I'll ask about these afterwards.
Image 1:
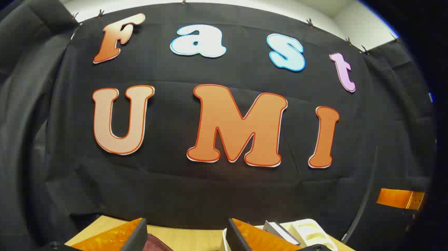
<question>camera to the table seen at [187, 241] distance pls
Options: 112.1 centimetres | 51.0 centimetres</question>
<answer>51.0 centimetres</answer>
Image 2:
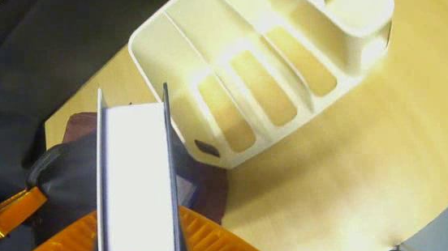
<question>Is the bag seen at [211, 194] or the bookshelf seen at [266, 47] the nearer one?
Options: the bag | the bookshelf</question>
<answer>the bag</answer>
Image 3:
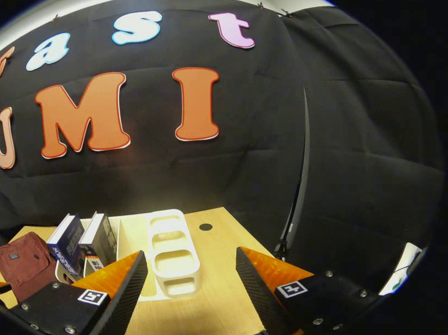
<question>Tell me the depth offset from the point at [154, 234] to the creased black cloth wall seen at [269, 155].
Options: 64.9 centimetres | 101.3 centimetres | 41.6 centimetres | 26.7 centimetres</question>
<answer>41.6 centimetres</answer>
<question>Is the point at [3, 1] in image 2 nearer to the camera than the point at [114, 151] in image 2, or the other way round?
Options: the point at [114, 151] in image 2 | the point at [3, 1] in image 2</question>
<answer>the point at [114, 151] in image 2</answer>
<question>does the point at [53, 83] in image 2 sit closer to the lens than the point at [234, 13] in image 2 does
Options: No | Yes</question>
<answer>No</answer>
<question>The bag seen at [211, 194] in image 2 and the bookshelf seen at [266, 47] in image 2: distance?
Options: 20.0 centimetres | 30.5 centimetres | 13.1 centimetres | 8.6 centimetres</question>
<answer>30.5 centimetres</answer>
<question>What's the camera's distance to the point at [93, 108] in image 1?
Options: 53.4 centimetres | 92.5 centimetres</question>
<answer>53.4 centimetres</answer>
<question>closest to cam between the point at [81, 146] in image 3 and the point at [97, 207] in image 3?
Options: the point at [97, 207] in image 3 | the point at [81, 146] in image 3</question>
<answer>the point at [81, 146] in image 3</answer>
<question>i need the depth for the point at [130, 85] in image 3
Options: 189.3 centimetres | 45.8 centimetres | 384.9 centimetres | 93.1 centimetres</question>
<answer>45.8 centimetres</answer>
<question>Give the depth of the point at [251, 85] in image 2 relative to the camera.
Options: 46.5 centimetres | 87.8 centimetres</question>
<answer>46.5 centimetres</answer>
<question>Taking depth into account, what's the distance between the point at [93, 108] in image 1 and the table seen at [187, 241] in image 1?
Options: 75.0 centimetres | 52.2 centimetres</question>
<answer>75.0 centimetres</answer>
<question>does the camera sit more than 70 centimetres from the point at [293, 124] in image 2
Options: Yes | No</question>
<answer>No</answer>
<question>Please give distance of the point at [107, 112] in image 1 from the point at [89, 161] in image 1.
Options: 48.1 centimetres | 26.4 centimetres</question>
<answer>26.4 centimetres</answer>
